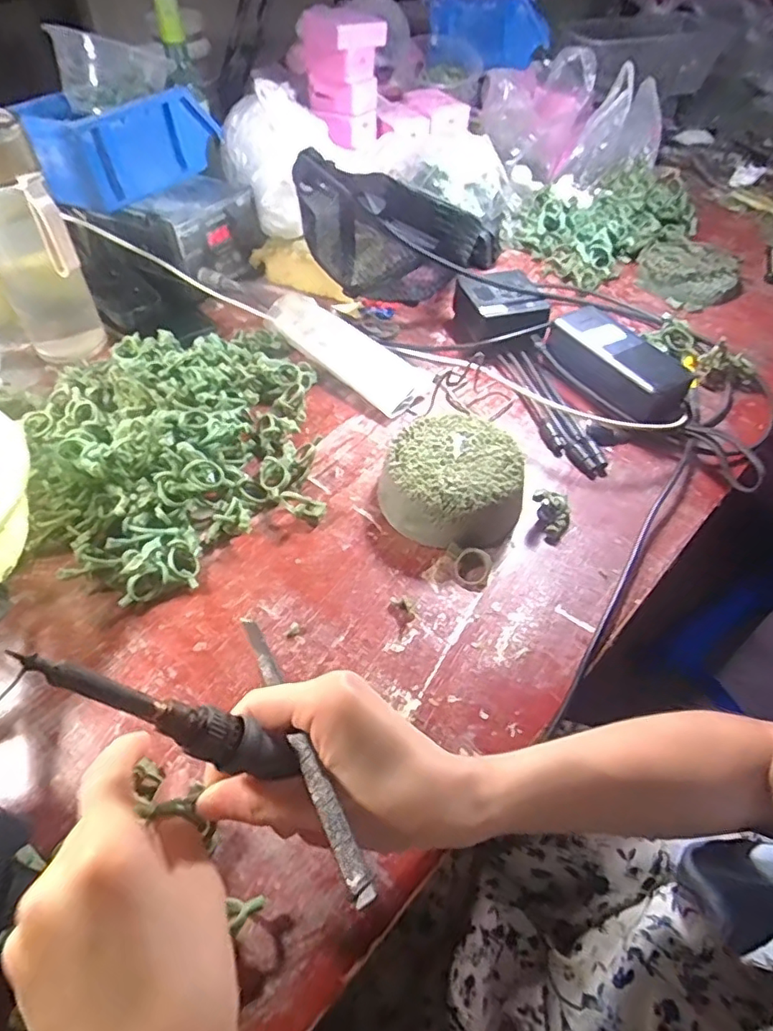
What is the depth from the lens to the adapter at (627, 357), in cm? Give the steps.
Opposite edges: (551, 325), (682, 411)
Actual size across the line of sight ≈ 14.3 cm
Apparent size = √((682 − 551)² + (411 − 325)²) = 157 px
Focal length ≈ 570 px
Depth = focal length × actual size / apparent size = 570 × 14.3 / 157 = 51.9 cm
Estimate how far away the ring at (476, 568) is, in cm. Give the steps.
Opposite edges: (472, 547), (472, 588)
Actual size across the line of sight ≈ 2.9 cm
Apparent size = 588 − 547 = 41 px
Depth = focal length × actual size / apparent size = 570 × 2.9 / 41 = 40.3 cm
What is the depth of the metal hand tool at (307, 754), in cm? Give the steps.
Opposite edges: (252, 620), (369, 905)
Actual size across the line of sight ≈ 13.6 cm
Apparent size = √((369 − 252)² + (905 − 620)²) = 308 px
Depth = focal length × actual size / apparent size = 570 × 13.6 / 308 = 25.2 cm
